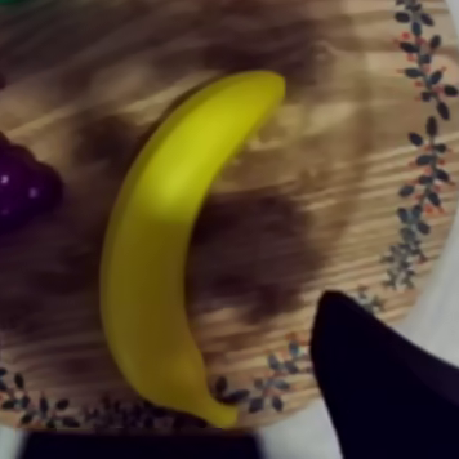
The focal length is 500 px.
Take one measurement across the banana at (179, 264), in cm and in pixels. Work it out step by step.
True size ≈ 12.4 cm
Edge pixels: (159, 404), (205, 88)
Apparent size = √((205 - 159)² + (404 - 88)²) = 319 px
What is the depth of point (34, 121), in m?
0.204
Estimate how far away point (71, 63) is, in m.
0.200
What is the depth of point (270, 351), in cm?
21.3
